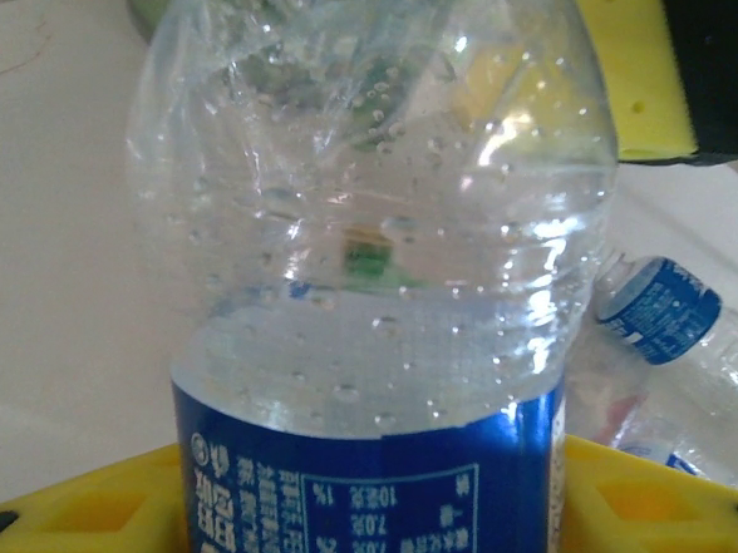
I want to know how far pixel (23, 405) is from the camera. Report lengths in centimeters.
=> Around 24.0 centimeters.
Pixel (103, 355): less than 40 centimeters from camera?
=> yes
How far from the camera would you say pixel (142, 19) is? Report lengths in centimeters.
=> It's roughly 37.1 centimeters from the lens.
